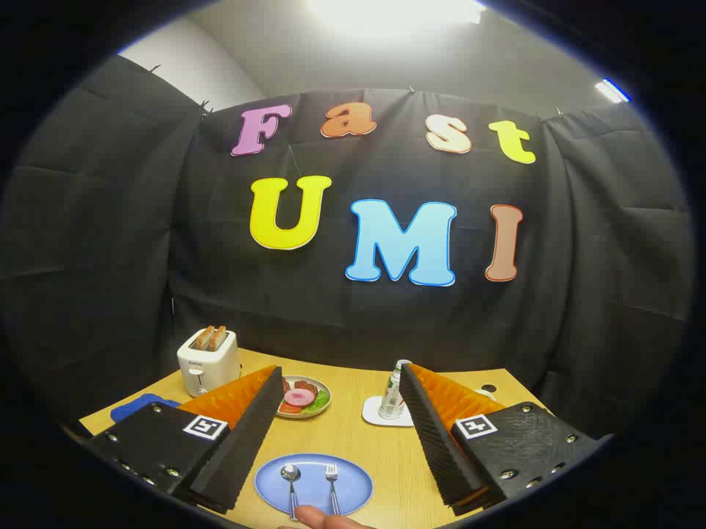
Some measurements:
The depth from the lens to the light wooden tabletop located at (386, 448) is 364 millimetres.
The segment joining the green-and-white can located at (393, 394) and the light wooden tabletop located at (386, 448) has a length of 158 millimetres.
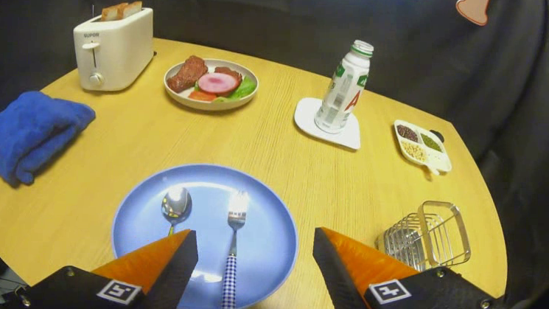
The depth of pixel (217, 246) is 245 millimetres.
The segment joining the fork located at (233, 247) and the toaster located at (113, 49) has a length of 443 millimetres.
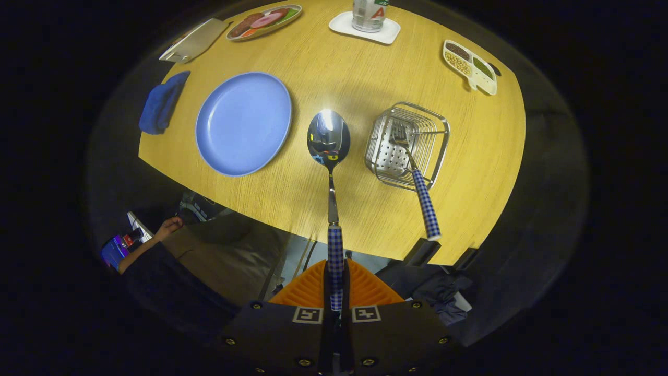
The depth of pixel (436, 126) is 240 millimetres.
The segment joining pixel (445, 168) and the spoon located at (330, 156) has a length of 228 millimetres.
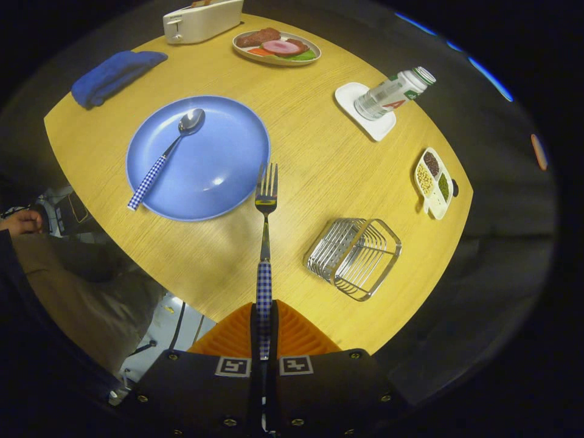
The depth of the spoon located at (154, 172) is 208 millimetres.
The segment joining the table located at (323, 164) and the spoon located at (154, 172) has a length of 254 millimetres.
